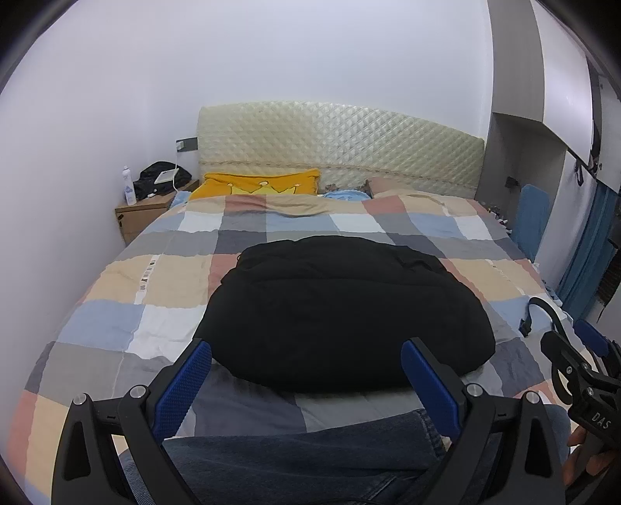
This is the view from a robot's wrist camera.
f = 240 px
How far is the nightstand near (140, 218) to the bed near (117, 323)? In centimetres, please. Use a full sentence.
Between the nightstand near (140, 218) and the bed near (117, 323), the distance is 88.5 cm.
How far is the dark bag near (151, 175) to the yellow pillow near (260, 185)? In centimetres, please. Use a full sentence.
Between the dark bag near (151, 175) and the yellow pillow near (260, 185), the distance is 82.4 cm.
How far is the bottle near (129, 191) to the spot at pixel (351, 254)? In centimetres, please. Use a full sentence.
Between the bottle near (129, 191) and the spot at pixel (351, 254), the distance is 126.5 cm.
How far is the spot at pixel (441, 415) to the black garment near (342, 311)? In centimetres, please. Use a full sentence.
Between the spot at pixel (441, 415) and the black garment near (342, 311), the distance is 27.3 cm.
